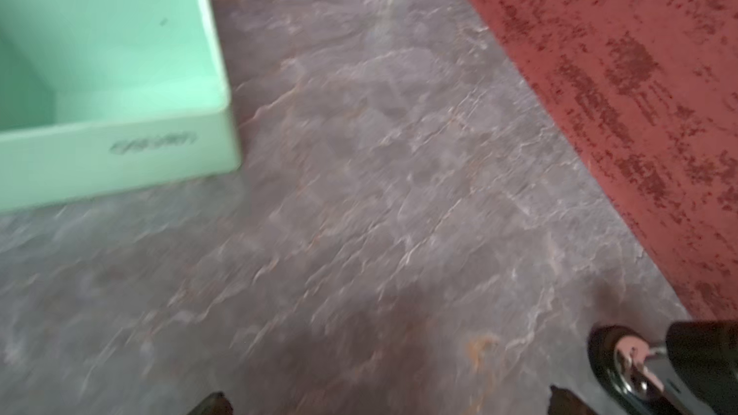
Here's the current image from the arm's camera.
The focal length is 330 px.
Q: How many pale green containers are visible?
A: Just one.
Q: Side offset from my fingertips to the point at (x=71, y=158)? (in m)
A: 0.128 to the left
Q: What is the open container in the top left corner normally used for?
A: It is normally used for holding or storing small items.
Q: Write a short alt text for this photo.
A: A pale green open box and a black and silver object sit on a grey marble-patterned surface beside a mottled red area.
